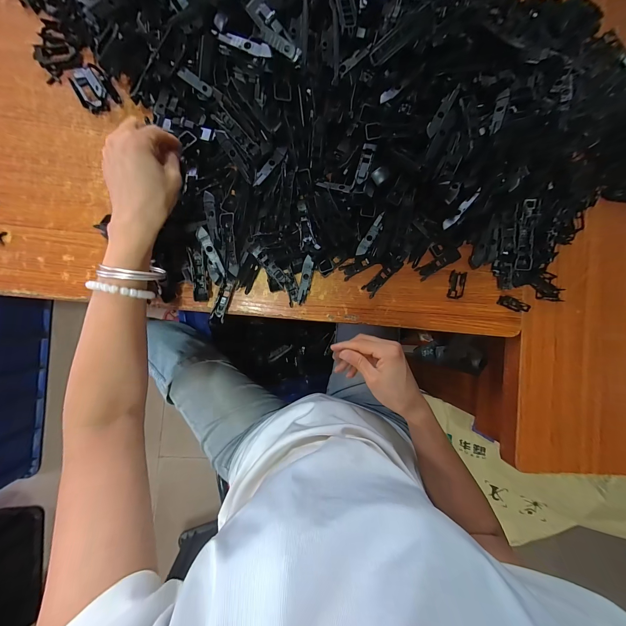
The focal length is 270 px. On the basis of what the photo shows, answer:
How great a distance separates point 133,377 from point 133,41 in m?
0.392

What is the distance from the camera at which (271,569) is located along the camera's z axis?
0.559ft

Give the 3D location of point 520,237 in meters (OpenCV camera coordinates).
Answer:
(0.285, -0.103, 0.375)

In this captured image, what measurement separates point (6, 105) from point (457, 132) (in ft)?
1.869

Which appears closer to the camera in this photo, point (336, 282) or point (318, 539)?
point (318, 539)

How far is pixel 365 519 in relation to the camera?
197 millimetres

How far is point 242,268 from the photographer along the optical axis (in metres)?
0.363

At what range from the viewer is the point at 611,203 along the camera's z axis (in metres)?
0.436

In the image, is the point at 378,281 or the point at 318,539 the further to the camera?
the point at 378,281

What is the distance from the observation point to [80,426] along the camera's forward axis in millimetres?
241

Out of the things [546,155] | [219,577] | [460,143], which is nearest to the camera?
[219,577]

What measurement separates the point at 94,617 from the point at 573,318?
611mm

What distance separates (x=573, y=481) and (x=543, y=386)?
1.061 feet

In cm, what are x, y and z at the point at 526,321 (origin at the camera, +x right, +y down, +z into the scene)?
(32.1, 1.3, 41.2)

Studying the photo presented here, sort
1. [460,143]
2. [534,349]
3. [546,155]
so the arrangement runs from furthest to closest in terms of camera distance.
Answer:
[534,349]
[546,155]
[460,143]

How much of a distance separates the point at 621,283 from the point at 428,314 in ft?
1.051

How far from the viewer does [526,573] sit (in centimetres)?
23.9

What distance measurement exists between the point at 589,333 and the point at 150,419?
1.103 meters

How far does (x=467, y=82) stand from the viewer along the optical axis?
32.8cm

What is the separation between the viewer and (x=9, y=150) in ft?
1.146

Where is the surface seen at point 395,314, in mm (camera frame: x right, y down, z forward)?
(119, 3, 396)

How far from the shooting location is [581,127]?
38.2 centimetres
